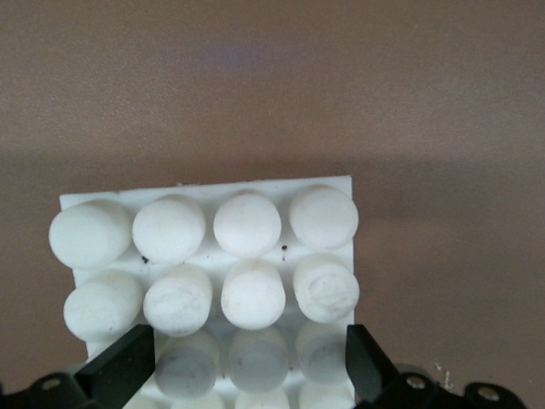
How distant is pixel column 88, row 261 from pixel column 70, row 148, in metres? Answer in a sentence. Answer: The distance of pixel column 70, row 148 from pixel column 88, row 261 is about 0.050m.
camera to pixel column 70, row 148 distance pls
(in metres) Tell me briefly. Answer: Pixel column 70, row 148 lies at roughly 0.141m from the camera.
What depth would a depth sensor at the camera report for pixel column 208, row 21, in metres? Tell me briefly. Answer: The scene depth at pixel column 208, row 21 is 0.137m.
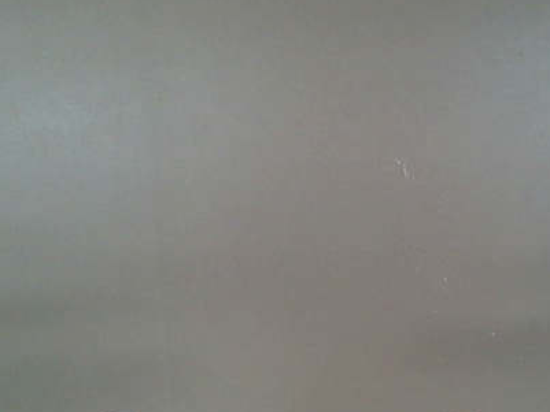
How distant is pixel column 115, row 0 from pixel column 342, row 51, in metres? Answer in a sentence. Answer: The distance of pixel column 342, row 51 from pixel column 115, row 0 is about 0.231m.
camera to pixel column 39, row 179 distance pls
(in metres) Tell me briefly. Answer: Pixel column 39, row 179 lies at roughly 0.579m from the camera.
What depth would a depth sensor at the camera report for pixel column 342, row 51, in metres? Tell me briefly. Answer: The scene depth at pixel column 342, row 51 is 0.534m.
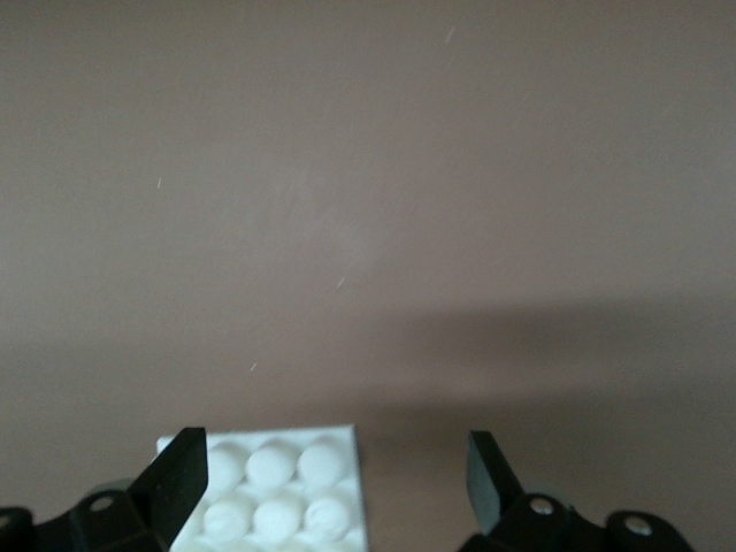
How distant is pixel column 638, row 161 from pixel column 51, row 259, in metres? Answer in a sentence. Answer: The distance of pixel column 51, row 259 from pixel column 638, row 161 is about 0.371m.
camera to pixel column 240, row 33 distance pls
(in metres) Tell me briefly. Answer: Pixel column 240, row 33 lies at roughly 0.275m from the camera.
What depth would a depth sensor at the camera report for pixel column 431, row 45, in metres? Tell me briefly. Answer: The scene depth at pixel column 431, row 45 is 0.259m.
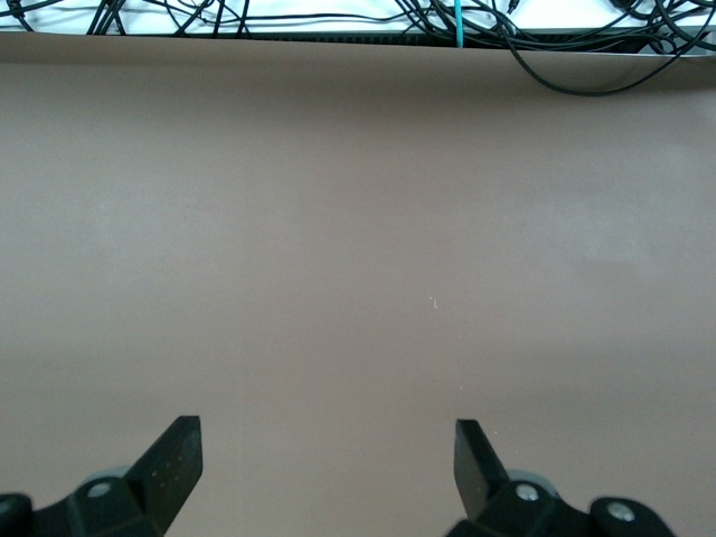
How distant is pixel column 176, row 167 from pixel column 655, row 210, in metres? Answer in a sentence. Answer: The distance of pixel column 655, row 210 from pixel column 176, row 167 is about 0.667m.
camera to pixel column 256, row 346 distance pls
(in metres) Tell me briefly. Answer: Pixel column 256, row 346 lies at roughly 0.591m from the camera.
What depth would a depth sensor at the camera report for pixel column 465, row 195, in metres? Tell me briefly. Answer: The scene depth at pixel column 465, row 195 is 0.596m.
